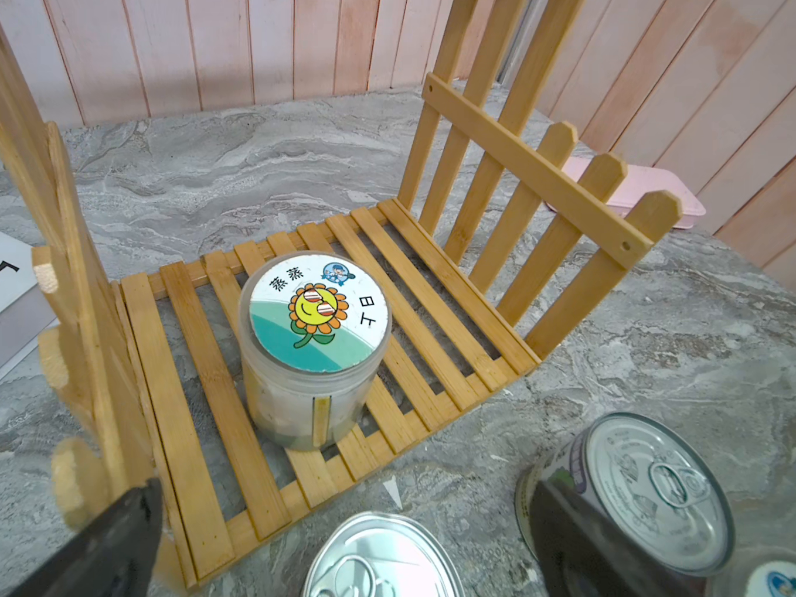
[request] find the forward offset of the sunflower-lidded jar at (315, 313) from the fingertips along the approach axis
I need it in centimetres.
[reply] Around 11.1 centimetres to go.
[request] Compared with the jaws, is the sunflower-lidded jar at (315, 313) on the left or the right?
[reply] Left, as far as I can tell.
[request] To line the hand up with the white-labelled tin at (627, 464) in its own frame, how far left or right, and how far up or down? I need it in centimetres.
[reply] Go 14.9 centimetres right and 9.0 centimetres down.
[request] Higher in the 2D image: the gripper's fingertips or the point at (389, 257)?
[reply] The point at (389, 257) is higher in the 2D image.
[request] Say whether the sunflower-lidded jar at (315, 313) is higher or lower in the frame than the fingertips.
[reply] The sunflower-lidded jar at (315, 313) is higher in the frame.
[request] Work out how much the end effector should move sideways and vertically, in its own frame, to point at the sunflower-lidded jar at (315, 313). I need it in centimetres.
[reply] You'd move 1.6 centimetres left and 2.2 centimetres down.
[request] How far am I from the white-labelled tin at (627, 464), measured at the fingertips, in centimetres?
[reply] I'd put it at 19.2 centimetres.
